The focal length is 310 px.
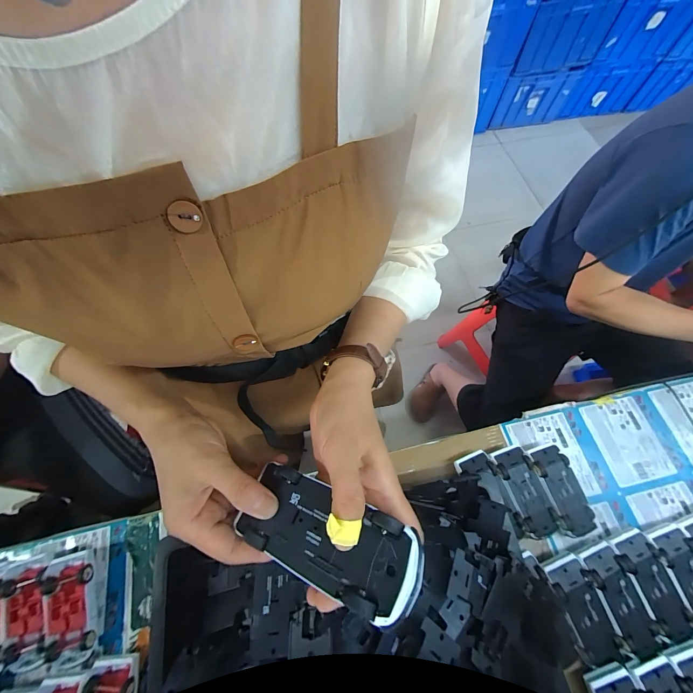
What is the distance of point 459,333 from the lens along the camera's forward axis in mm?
1176

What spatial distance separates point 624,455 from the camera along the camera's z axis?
1.673 feet

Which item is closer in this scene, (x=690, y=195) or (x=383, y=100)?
(x=383, y=100)

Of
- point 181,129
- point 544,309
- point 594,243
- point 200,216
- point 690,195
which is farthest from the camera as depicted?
point 544,309

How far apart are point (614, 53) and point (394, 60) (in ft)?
8.22

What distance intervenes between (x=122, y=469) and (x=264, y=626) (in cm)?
47.9

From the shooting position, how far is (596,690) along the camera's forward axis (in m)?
0.37

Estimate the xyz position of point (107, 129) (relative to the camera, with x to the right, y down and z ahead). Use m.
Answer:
(-0.093, -0.085, 0.120)

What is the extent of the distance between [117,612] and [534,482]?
61.5 cm

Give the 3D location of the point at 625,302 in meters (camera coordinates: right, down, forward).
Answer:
(0.511, -0.080, 0.561)

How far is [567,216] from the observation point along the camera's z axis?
65.9cm

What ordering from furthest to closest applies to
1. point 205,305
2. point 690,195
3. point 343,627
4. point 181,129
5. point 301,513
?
1. point 690,195
2. point 343,627
3. point 301,513
4. point 205,305
5. point 181,129

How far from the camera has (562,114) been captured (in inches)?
74.69

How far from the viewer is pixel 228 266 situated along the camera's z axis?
16.8cm

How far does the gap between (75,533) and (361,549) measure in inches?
20.42

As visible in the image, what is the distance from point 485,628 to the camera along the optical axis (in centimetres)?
32.3

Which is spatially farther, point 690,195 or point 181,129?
point 690,195

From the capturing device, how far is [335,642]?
1.001ft

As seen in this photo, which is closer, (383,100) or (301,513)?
(383,100)

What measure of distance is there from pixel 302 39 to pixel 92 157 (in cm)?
10.4

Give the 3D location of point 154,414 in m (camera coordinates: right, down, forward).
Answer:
(-0.144, 0.051, 0.231)

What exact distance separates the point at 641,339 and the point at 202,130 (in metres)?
1.13

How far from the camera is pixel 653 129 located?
0.48 metres
